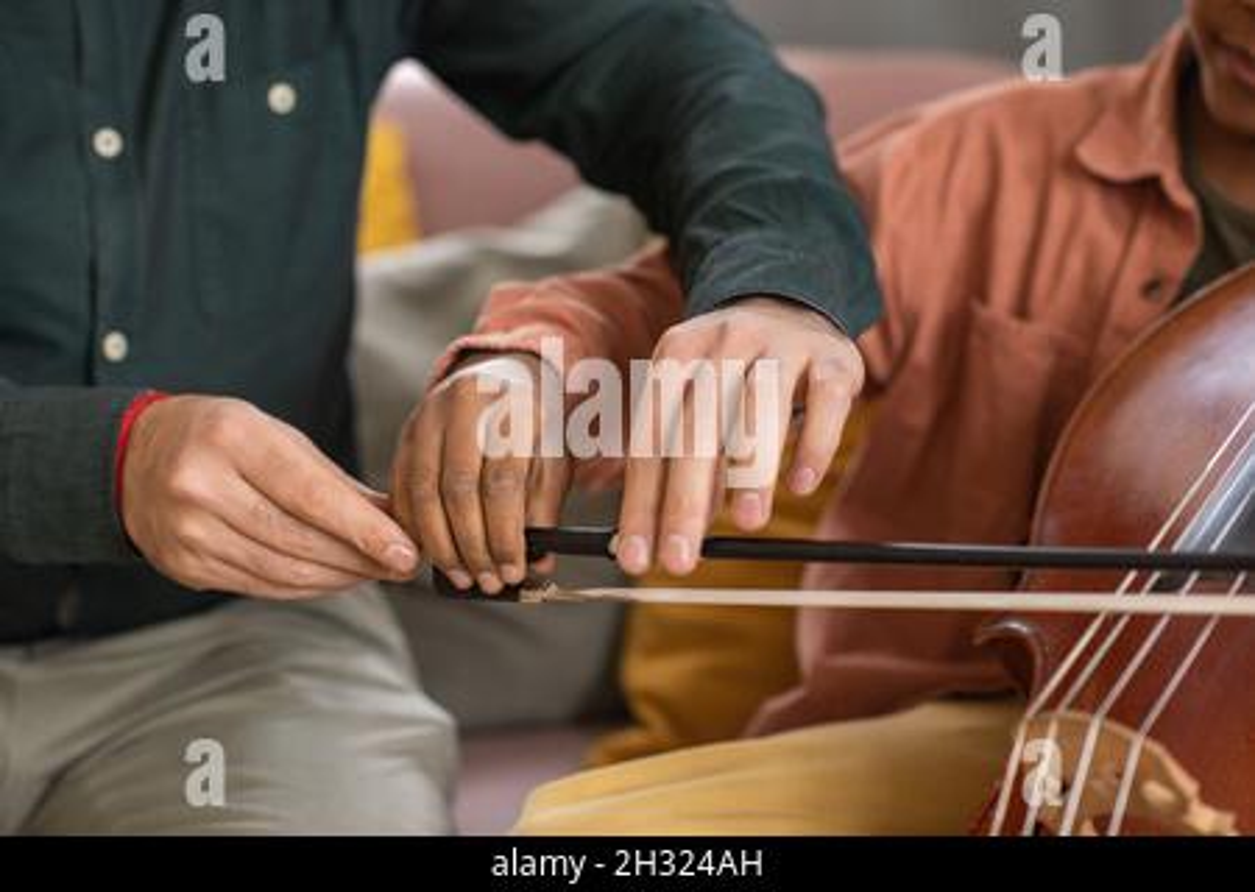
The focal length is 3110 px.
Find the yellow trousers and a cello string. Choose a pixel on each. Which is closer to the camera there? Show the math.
Yellow trousers: at (796, 784), depth: about 167.9 cm
Cello string: at (1116, 695), depth: about 148.6 cm
Comparison: 148.6 < 167.9
Closer: cello string
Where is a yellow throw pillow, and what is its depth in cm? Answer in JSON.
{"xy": [715, 642], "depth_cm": 203.9}
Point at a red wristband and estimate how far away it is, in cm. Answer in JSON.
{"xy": [126, 439], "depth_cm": 148.1}
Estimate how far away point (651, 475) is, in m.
1.417
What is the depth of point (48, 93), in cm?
169.5
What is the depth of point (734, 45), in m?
1.722
